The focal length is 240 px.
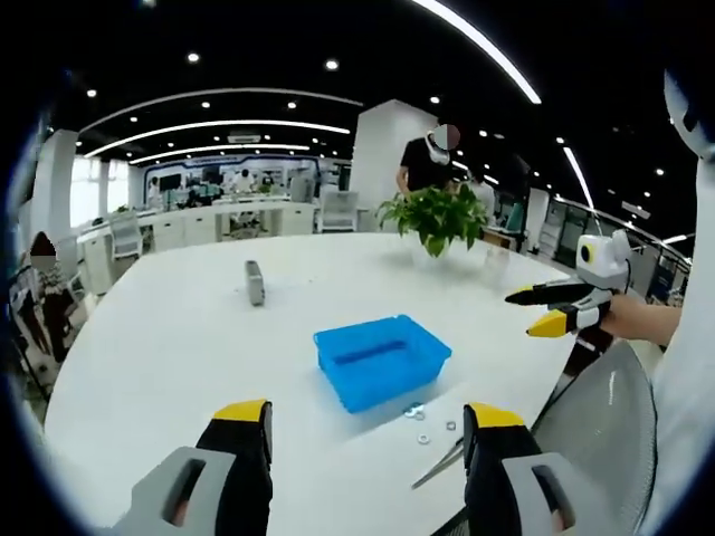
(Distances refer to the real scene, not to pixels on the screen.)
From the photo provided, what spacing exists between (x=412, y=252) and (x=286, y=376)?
2.755ft

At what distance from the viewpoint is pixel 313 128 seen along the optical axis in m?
4.282

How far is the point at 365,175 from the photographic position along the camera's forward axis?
3.261 meters

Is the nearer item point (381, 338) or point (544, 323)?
point (544, 323)

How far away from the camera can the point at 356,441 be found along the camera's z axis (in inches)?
8.86

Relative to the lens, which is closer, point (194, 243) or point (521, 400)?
point (521, 400)

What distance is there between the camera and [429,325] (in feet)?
1.579

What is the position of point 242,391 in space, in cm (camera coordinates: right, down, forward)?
(-17.0, 13.4, 26.0)

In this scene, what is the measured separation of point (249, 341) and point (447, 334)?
375mm

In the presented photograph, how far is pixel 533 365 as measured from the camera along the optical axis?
368mm

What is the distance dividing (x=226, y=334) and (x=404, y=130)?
335.0cm

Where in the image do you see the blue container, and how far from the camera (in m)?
(380, 391), 0.264 m

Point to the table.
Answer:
(169, 336)

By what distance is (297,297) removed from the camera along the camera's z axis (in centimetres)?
52.4

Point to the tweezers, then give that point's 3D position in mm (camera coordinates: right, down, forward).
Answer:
[441,465], at (78, 193, 199)

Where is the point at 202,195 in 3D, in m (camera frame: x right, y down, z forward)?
(-3.644, -2.052, 3.842)

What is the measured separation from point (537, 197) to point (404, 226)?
5572 mm

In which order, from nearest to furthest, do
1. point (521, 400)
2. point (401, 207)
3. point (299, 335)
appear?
1. point (521, 400)
2. point (299, 335)
3. point (401, 207)

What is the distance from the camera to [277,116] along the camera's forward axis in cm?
355.4

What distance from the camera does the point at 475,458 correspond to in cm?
6.7
